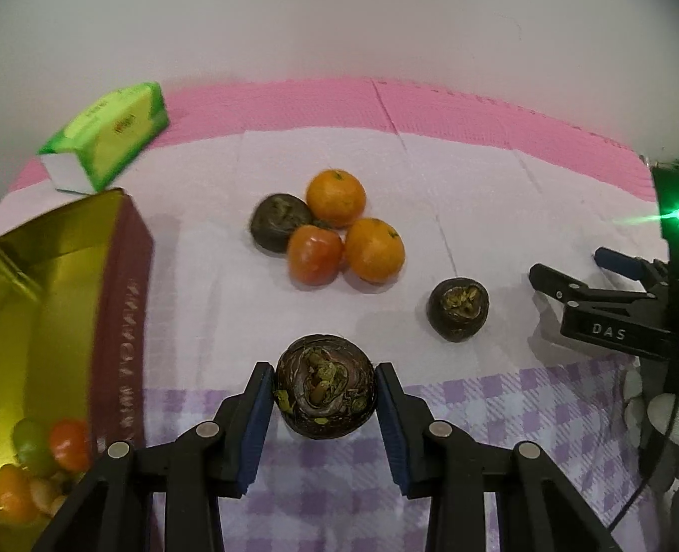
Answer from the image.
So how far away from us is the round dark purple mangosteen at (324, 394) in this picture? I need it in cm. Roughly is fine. about 10 cm
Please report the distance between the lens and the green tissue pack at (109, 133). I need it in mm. about 212 mm
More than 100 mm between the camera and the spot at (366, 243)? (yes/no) yes
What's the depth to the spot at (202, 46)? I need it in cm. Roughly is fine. about 30 cm
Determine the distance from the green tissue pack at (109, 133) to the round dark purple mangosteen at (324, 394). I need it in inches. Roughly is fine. about 12 in
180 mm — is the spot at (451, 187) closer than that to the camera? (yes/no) no
